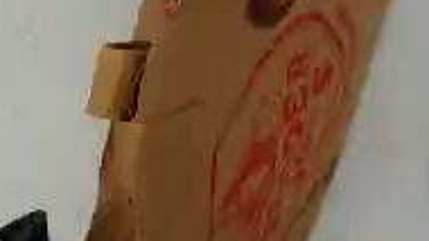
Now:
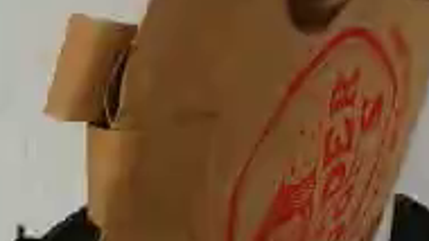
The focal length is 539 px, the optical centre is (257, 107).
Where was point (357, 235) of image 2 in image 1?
[316, 175]
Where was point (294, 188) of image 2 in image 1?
[261, 145]
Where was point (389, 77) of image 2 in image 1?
[337, 46]
